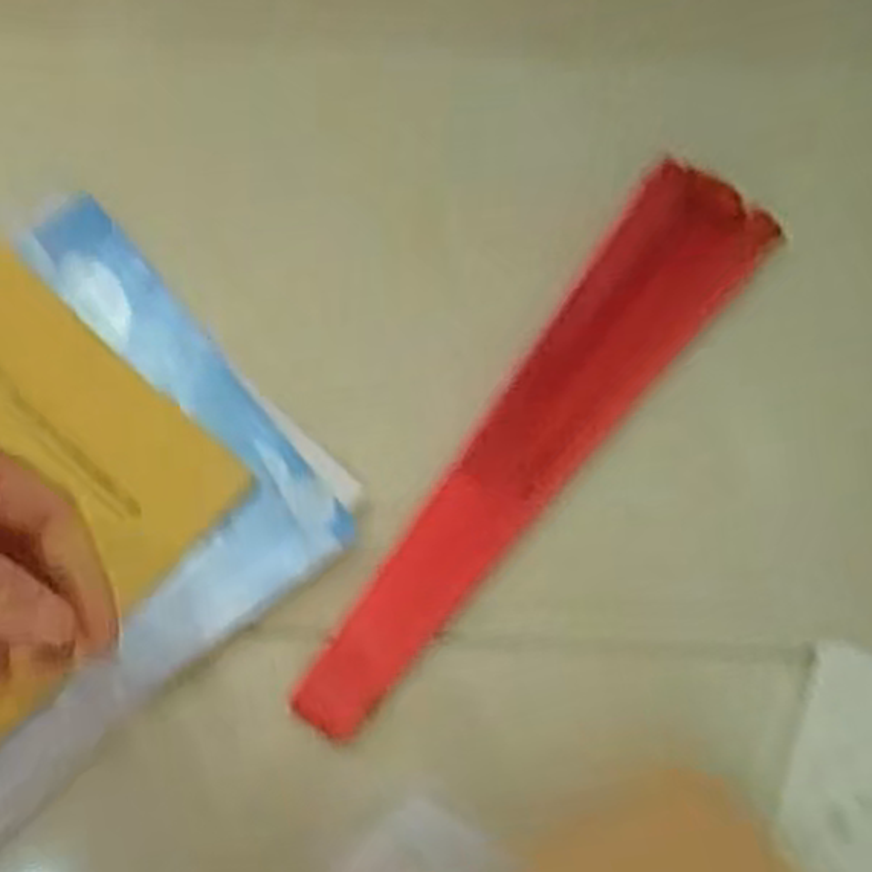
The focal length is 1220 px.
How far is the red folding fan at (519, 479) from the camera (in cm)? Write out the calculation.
Opposite edges: (731, 186), (302, 720)
True size ~ 27.2 cm
Size in pixels = sqrt((731 - 302)**2 + (720 - 186)**2) = 685 px
Depth = focal length * true size / size in pixels = 1220 * 27.2 / 685 = 48.4 cm
